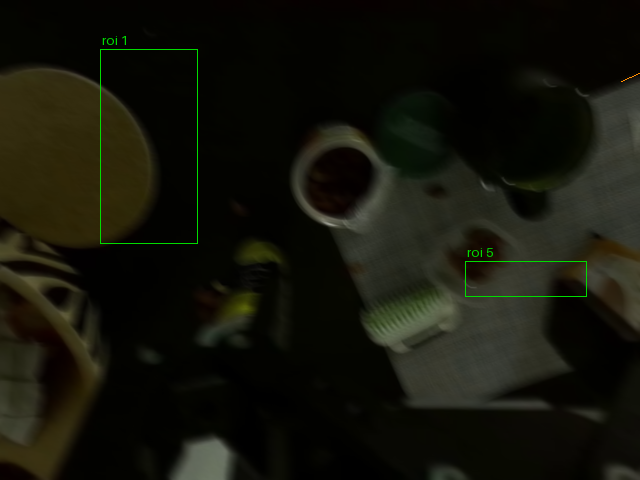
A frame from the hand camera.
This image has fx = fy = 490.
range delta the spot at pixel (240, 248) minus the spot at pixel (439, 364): -0.08 meters
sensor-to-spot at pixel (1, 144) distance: 0.48 meters
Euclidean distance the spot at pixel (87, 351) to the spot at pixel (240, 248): 0.19 meters
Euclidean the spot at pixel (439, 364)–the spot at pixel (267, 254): 0.28 meters
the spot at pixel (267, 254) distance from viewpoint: 0.52 meters
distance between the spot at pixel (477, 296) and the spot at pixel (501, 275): 0.04 meters
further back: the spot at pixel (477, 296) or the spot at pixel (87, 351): The spot at pixel (477, 296)
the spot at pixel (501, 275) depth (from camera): 0.58 meters
